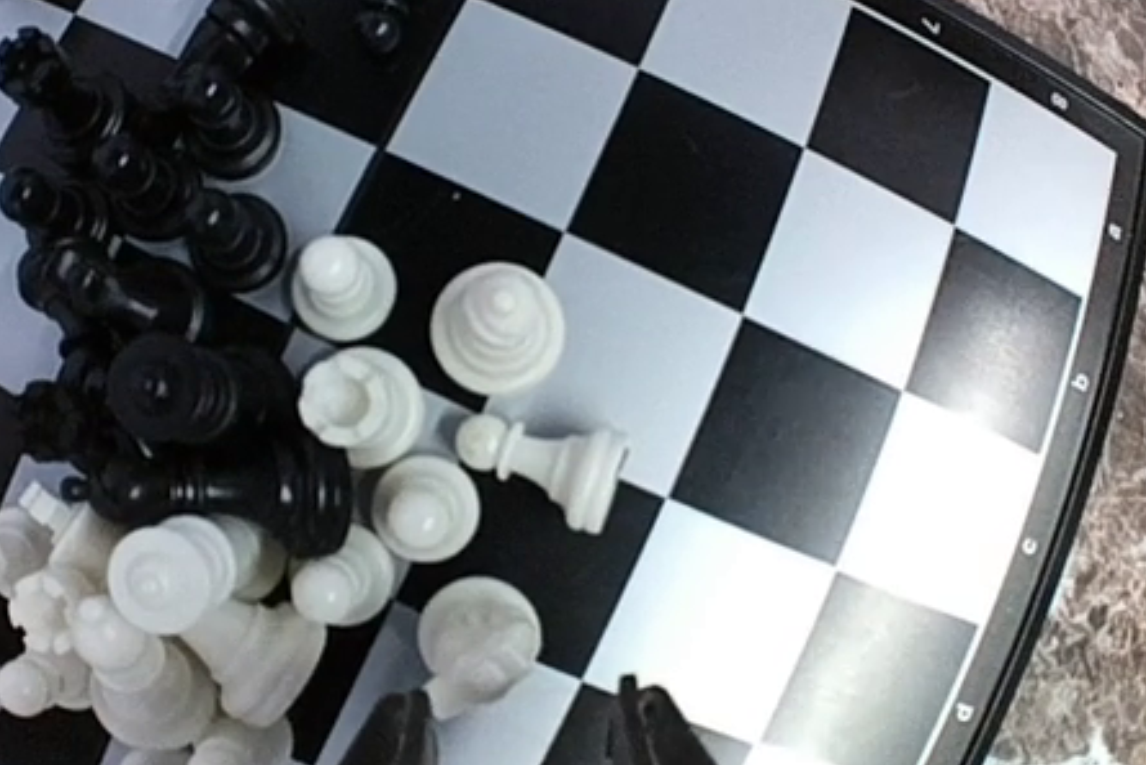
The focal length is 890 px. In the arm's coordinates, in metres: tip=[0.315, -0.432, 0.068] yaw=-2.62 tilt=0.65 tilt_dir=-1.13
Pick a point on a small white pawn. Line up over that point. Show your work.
Small white pawn: pixel (426, 506)
Going straight down, the gripper lands at: (511, 673)
Offset right in the picture: about -0.011 m
Offset up in the picture: about 0.026 m
Picture right, in the arm's axes = (cos(yaw), sin(yaw)) = (cos(-2.62), sin(-2.62)) = (-0.867, -0.498)
Picture up, in the arm's axes = (-sin(yaw), cos(yaw)) = (0.498, -0.867)
Move = offset right * picture right + offset up * picture up = -0.011 * (-0.867, -0.498) + 0.026 * (0.498, -0.867) = (0.022, -0.017) m
Goal = tip + move = (0.315, -0.432) + (0.022, -0.017) = (0.337, -0.449) m
Distance to move = sqrt(0.022^2 + (-0.017)^2) = 0.028 m
Lined up before the move (within 0.02 m)? 0.028 >= 0.02, so no
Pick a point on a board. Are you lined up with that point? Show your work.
Board: pixel (838, 227)
Going straight down, the gripper lands at: (511, 673)
Offset right in the picture: about 0.057 m
Offset up in the picture: about 0.069 m
Picture right, in the arm's axes = (cos(yaw), sin(yaw)) = (cos(-2.62), sin(-2.62)) = (-0.867, -0.498)
Picture up, in the arm's axes = (-sin(yaw), cos(yaw)) = (0.498, -0.867)
Move = offset right * picture right + offset up * picture up = 0.057 * (-0.867, -0.498) + 0.069 * (0.498, -0.867) = (-0.015, -0.088) m
Goal = tip + move = (0.315, -0.432) + (-0.015, -0.088) = (0.300, -0.520) m
Distance to move = sqrt((-0.015)^2 + (-0.088)^2) = 0.089 m
Lined up (within 0.02 m)? 0.089 >= 0.02, so no
